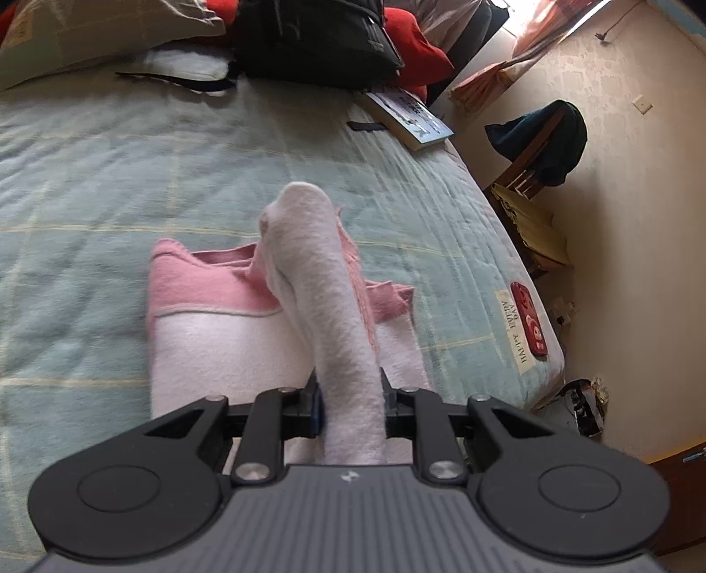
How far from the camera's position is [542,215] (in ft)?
4.538

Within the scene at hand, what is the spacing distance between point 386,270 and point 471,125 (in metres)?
1.881

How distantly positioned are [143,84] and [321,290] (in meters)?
0.515

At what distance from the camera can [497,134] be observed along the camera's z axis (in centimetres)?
114.7

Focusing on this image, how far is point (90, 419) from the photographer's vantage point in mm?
178

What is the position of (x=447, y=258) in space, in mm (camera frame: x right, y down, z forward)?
(160, -64, 524)

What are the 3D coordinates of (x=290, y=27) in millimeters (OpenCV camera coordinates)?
(-96, -437, 393)

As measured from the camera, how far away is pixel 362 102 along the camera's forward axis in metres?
0.665

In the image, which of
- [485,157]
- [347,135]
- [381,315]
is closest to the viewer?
[381,315]

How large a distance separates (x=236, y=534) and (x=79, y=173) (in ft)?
1.286

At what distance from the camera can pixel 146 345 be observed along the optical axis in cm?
23.0

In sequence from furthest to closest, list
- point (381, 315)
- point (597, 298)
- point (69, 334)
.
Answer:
1. point (597, 298)
2. point (381, 315)
3. point (69, 334)

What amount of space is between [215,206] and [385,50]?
480 mm

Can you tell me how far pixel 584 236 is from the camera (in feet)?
4.307

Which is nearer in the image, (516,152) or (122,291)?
(122,291)

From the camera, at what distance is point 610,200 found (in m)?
1.172

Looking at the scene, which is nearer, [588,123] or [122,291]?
[122,291]

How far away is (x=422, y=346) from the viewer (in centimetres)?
39.5

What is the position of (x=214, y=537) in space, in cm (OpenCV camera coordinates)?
(-2.3, 4.1, 4.1)

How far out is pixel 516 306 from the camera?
60.0cm

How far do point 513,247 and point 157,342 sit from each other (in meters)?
0.795

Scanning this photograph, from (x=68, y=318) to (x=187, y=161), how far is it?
0.230m

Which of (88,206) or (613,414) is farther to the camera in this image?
(613,414)
